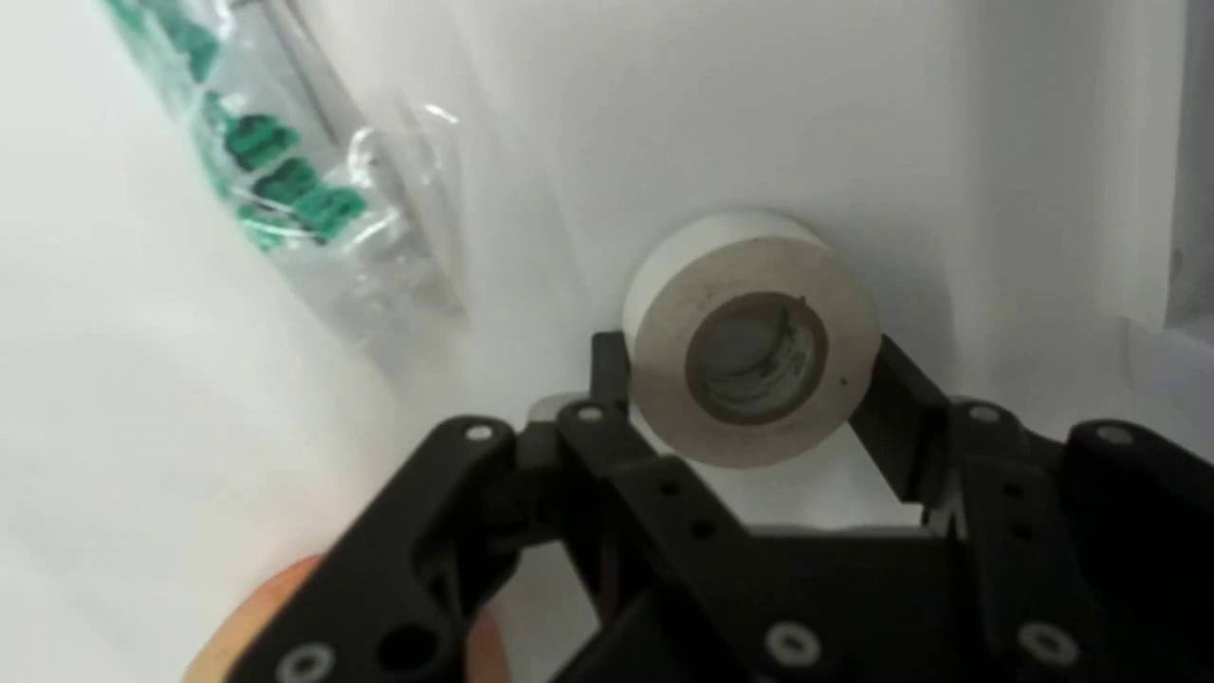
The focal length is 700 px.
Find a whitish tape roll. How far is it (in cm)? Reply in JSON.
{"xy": [752, 330], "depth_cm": 16.8}
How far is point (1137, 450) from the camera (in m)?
0.11
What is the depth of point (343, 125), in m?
0.13
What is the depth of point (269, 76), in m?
0.12
